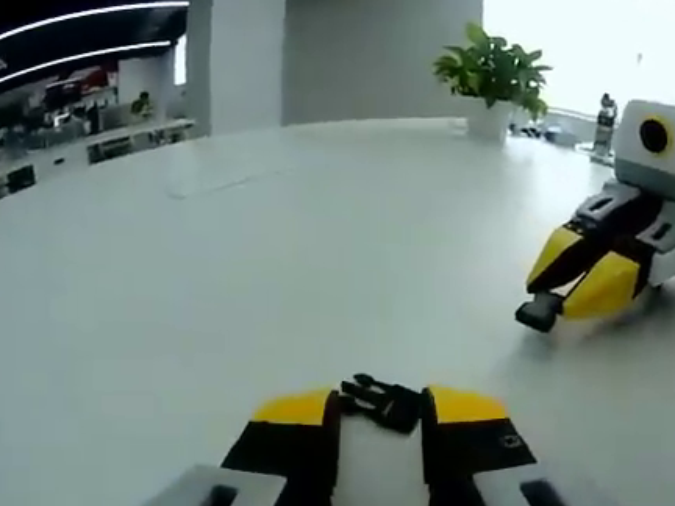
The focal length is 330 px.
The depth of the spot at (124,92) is 499.1 centimeters.
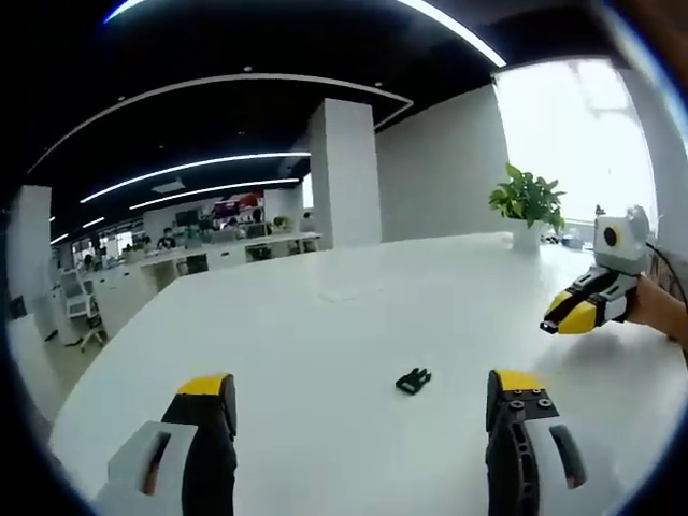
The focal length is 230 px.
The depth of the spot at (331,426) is 13.6 centimeters.
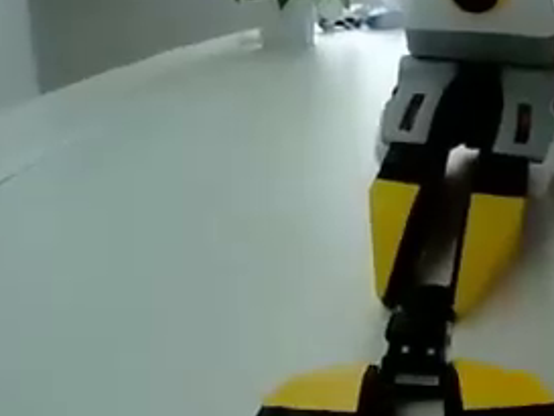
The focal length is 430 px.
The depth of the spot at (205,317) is 18.3 centimeters.
